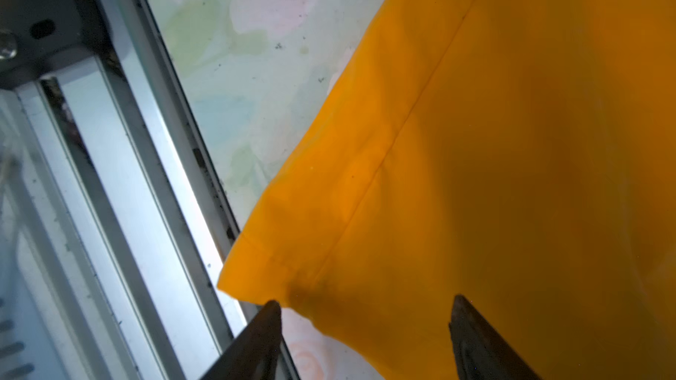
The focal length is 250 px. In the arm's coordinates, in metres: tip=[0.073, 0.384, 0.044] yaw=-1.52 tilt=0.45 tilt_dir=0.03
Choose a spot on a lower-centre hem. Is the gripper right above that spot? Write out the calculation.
Lower-centre hem: at (346, 205)
Going straight down, the gripper lands at: (358, 278)
Offset right in the image ≈ -0.005 m
Offset up in the image ≈ 0.033 m
Image right, in the arm's axes = (cos(yaw), sin(yaw)) = (cos(-1.52), sin(-1.52)) = (0.051, -0.999)
Image up, in the arm's axes = (-sin(yaw), cos(yaw)) = (0.999, 0.051)
Move = offset right * image right + offset up * image up = -0.005 * (0.051, -0.999) + 0.033 * (0.999, 0.051) = (0.033, 0.007) m
New position = tip + move = (0.073, 0.384) + (0.033, 0.007) = (0.106, 0.391) m
Length of the move = sqrt(0.033^2 + 0.007^2) = 0.034 m
Lined up (within 0.02 m)? 0.034 >= 0.02, so no
